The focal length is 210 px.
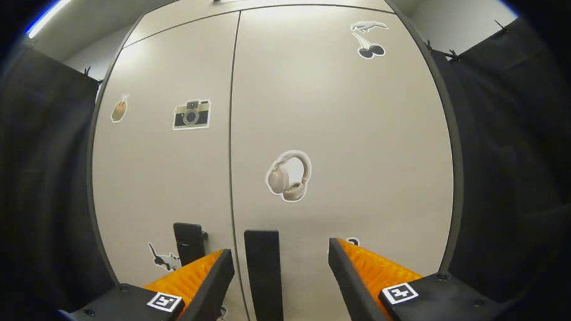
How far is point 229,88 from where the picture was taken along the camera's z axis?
0.687 ft

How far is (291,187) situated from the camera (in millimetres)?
194

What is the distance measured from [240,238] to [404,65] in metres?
0.303

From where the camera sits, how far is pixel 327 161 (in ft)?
0.637

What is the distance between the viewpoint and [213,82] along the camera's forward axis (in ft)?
0.694

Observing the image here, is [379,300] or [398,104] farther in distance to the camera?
[398,104]

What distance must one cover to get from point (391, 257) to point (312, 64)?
264mm

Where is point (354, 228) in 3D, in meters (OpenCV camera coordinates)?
(0.071, 0.078, 0.185)

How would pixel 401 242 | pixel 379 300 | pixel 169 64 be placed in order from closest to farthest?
pixel 379 300
pixel 401 242
pixel 169 64

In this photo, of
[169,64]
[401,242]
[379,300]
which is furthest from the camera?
[169,64]

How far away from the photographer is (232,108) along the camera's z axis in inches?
8.13

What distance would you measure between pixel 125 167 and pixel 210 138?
0.138 metres

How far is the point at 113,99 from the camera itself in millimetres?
221

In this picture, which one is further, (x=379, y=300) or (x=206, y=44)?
(x=206, y=44)

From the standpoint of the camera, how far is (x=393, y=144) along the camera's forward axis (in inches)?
7.45

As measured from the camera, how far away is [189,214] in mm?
198

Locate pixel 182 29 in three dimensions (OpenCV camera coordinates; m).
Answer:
(-0.166, -0.248, 0.233)

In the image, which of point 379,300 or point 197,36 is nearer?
point 379,300

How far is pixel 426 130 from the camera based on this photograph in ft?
0.607

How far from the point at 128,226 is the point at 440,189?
0.395 m

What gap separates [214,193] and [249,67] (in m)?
0.167

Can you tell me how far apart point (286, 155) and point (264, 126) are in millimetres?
40

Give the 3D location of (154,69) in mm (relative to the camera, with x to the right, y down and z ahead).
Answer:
(-193, -155, 222)
